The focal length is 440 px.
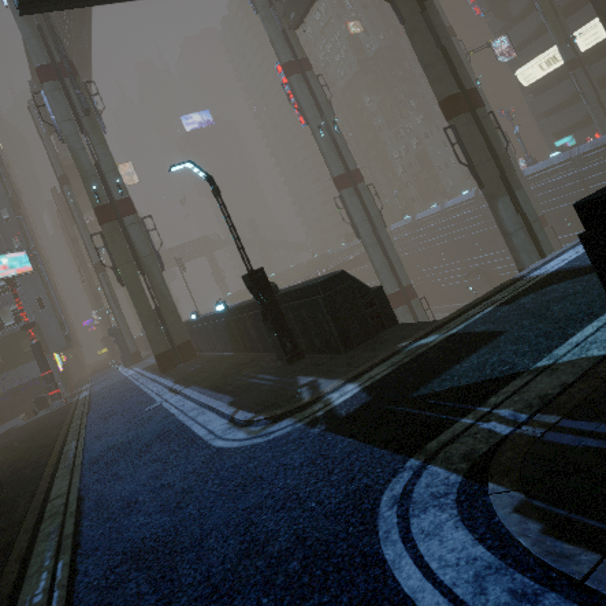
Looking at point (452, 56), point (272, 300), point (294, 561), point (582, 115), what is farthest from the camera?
point (582, 115)

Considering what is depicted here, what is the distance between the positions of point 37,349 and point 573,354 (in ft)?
110

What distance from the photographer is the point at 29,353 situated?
39.9 m

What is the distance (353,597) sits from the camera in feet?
13.1

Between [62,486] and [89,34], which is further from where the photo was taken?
[89,34]

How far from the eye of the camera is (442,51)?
2119 centimetres

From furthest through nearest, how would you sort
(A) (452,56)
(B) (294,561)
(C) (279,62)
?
(C) (279,62) → (A) (452,56) → (B) (294,561)

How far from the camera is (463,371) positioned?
25.2 feet

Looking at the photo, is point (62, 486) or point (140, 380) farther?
point (140, 380)

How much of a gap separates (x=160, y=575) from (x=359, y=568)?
2.54 meters

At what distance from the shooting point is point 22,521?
9.04 meters

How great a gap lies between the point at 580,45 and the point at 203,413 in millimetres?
59899

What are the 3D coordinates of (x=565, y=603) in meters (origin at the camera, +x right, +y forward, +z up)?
(1.67, 3.34, -1.92)

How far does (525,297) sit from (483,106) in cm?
1568

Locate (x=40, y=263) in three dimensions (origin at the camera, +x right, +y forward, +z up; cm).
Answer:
(-2476, 3839, 373)

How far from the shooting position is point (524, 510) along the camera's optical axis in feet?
13.7

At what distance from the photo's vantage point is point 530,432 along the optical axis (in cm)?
524

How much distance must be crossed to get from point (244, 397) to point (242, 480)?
490 centimetres

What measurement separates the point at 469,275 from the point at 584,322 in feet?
175

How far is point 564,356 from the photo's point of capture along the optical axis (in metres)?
6.76

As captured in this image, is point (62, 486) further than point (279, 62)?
No

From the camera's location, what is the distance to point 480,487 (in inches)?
188

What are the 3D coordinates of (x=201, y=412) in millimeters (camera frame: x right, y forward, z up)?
(-2816, 12123, -2927)
